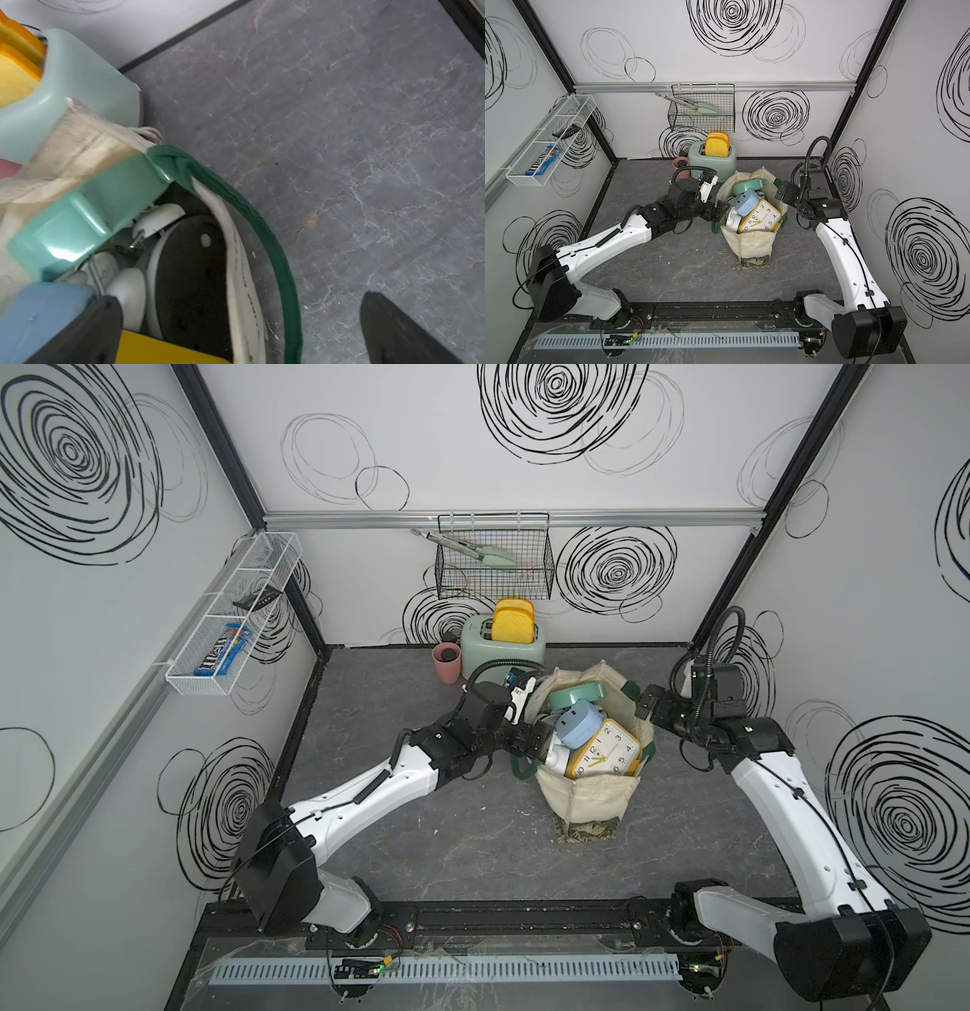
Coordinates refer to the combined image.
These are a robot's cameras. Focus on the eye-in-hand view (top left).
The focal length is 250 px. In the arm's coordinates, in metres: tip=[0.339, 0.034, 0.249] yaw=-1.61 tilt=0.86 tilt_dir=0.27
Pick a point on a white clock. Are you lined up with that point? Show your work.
White clock: at (129, 295)
Where the gripper would land if lowered vertically: (307, 273)
Gap right in the image ~ -0.099 m
Gap up in the image ~ -0.007 m
Image right, in the arm's axes = (cos(yaw), sin(yaw)) = (cos(-1.61), sin(-1.61)) = (-0.039, -0.999)
Image up, in the arm's axes = (-sin(yaw), cos(yaw)) = (0.999, -0.039)
Move = gap right * image right + gap up * image up = -0.099 * (-0.039, -0.999) + (-0.007) * (0.999, -0.039) = (-0.003, 0.099) m
New position = tip + move = (0.339, 0.034) + (-0.003, 0.099) = (0.336, 0.133) m
Length of the move = sqrt((-0.003)**2 + 0.099**2) = 0.099 m
Lined up (within 0.02 m)? 0.099 >= 0.02, so no
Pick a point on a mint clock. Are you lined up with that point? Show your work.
Mint clock: at (82, 222)
Where the gripper would land if lowered vertically: (307, 273)
Gap right in the image ~ -0.118 m
Gap up in the image ~ 0.035 m
Image right, in the arm's axes = (cos(yaw), sin(yaw)) = (cos(-1.61), sin(-1.61)) = (-0.039, -0.999)
Image up, in the arm's axes = (-sin(yaw), cos(yaw)) = (0.999, -0.039)
Move = gap right * image right + gap up * image up = -0.118 * (-0.039, -0.999) + 0.035 * (0.999, -0.039) = (0.040, 0.117) m
New position = tip + move = (0.339, 0.034) + (0.040, 0.117) = (0.379, 0.151) m
Length of the move = sqrt(0.040**2 + 0.117**2) = 0.124 m
Lined up (within 0.02 m)? 0.124 >= 0.02, so no
